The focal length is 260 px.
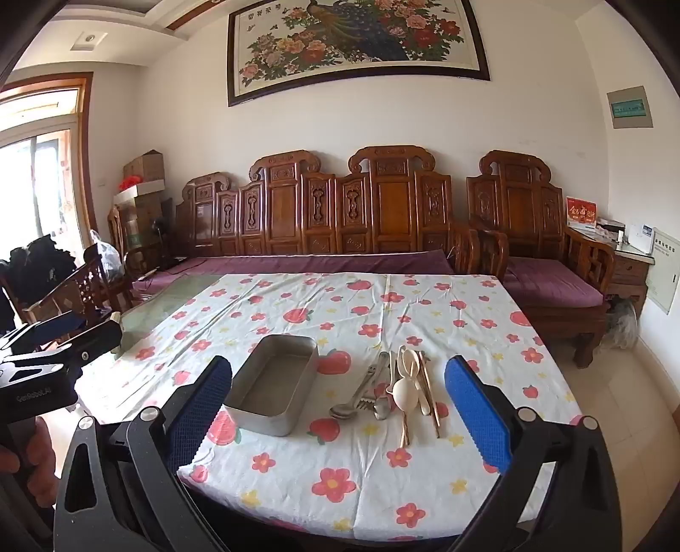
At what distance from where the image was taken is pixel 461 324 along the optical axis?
591 millimetres

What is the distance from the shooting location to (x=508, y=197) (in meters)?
1.261

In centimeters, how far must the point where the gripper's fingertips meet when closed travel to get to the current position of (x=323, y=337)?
48.2

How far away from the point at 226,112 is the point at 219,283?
145.6 centimetres

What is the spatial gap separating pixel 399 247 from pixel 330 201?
506mm

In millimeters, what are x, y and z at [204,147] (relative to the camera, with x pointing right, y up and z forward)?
(-1061, 1104, 1657)

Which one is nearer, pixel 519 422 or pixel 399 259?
pixel 519 422

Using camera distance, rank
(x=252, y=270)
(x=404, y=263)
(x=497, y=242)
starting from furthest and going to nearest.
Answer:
(x=252, y=270) > (x=404, y=263) > (x=497, y=242)

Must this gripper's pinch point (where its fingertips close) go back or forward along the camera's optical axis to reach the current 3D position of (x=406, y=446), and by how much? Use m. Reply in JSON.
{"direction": "forward", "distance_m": 0.193}

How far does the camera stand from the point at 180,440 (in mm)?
64

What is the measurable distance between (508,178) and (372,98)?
37.80 inches

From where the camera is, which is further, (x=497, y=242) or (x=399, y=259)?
(x=399, y=259)

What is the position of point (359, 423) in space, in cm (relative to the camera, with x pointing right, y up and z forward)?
(3.3, -21.7, 37.3)

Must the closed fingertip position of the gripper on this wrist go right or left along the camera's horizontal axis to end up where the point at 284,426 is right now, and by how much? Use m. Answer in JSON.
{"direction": "left", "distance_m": 0.082}

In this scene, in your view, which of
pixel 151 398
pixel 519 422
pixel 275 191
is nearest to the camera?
pixel 519 422

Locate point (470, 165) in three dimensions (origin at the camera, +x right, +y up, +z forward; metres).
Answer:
(0.798, 0.734, 1.321)

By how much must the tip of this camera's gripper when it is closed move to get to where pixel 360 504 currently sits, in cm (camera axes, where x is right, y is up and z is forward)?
(2.7, -23.8, 11.5)

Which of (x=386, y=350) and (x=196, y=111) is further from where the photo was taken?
(x=196, y=111)

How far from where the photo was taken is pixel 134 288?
1444 mm

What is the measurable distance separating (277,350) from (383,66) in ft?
5.531

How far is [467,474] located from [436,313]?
44.5cm

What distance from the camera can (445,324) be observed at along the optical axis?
60.1cm

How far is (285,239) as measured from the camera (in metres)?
1.664

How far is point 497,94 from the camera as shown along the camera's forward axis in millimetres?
1070

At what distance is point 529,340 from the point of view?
19.31 inches

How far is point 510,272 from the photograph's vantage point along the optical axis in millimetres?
1039

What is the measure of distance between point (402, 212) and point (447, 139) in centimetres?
55.1
